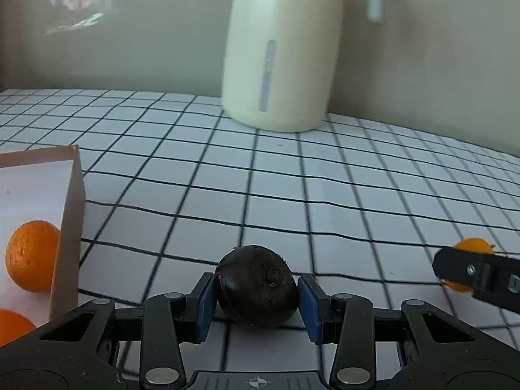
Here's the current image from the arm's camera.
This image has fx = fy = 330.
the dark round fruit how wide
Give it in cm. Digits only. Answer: 3.5
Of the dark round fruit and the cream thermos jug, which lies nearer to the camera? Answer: dark round fruit
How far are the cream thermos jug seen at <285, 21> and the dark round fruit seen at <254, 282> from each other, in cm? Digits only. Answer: 27.8
